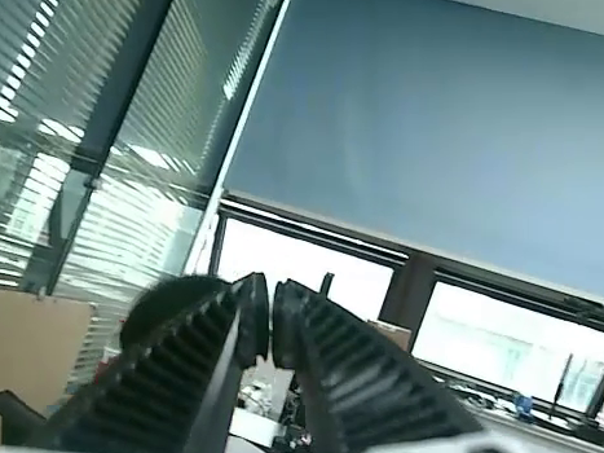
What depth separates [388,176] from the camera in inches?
80.46

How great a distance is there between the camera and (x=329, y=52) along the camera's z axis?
2.107m

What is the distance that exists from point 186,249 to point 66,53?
0.942m

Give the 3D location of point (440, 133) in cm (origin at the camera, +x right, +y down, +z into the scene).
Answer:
(48.6, -32.5, 202.9)

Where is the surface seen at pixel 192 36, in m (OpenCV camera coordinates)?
(-0.318, -0.547, 1.666)

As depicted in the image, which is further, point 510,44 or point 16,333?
point 510,44

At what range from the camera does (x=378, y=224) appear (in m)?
2.037

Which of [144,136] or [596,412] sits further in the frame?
[596,412]

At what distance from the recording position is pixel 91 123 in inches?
53.23

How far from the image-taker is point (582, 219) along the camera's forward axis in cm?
195.2

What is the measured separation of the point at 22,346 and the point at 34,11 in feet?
2.245

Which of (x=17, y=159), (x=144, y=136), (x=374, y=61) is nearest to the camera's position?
(x=17, y=159)

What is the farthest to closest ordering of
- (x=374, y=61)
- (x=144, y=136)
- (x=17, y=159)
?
(x=374, y=61)
(x=144, y=136)
(x=17, y=159)

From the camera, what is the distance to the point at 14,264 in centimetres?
124.1

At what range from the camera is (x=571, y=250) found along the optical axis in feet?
6.406

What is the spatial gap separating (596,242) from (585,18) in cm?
74.0

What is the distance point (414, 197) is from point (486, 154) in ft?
0.943

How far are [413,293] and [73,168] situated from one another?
4.333ft

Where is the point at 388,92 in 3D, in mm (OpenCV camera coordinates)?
(311, -480, 2066)

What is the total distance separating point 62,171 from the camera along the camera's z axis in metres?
1.308

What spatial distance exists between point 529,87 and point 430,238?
0.628 meters

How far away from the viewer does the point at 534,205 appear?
6.465 feet

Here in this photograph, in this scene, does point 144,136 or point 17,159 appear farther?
point 144,136
